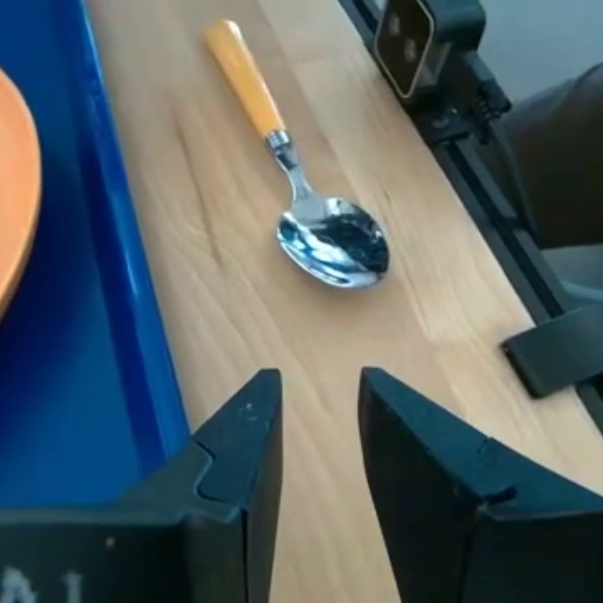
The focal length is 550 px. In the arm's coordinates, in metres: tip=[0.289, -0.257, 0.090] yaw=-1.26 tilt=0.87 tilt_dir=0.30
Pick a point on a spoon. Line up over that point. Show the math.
Spoon: at (331, 239)
Spot straight below the gripper: (290, 504)
Offset right in the image ~ 0.020 m
Offset up in the image ~ 0.110 m
Image right, in the arm's axes = (cos(yaw), sin(yaw)) = (cos(-1.26), sin(-1.26)) = (0.306, -0.952)
Image up, in the arm's axes = (-sin(yaw), cos(yaw)) = (0.952, 0.306)
Move = offset right * image right + offset up * image up = 0.020 * (0.306, -0.952) + 0.110 * (0.952, 0.306) = (0.111, 0.015) m
Goal = tip + move = (0.289, -0.257) + (0.111, 0.015) = (0.400, -0.242) m
Distance to move = sqrt(0.111**2 + 0.015**2) = 0.112 m
Lined up before the move (within 0.02 m)? 0.112 >= 0.02, so no
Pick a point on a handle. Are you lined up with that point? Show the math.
Handle: at (225, 42)
Spot straight below the gripper: (290, 504)
Offset right in the image ~ -0.034 m
Offset up in the image ~ 0.245 m
Image right, in the arm's axes = (cos(yaw), sin(yaw)) = (cos(-1.26), sin(-1.26)) = (0.306, -0.952)
Image up, in the arm's axes = (-sin(yaw), cos(yaw)) = (0.952, 0.306)
Move = offset right * image right + offset up * image up = -0.034 * (0.306, -0.952) + 0.245 * (0.952, 0.306) = (0.223, 0.107) m
Goal = tip + move = (0.289, -0.257) + (0.223, 0.107) = (0.512, -0.150) m
Distance to move = sqrt(0.223**2 + 0.107**2) = 0.247 m
Lined up (within 0.02 m)? 0.247 >= 0.02, so no
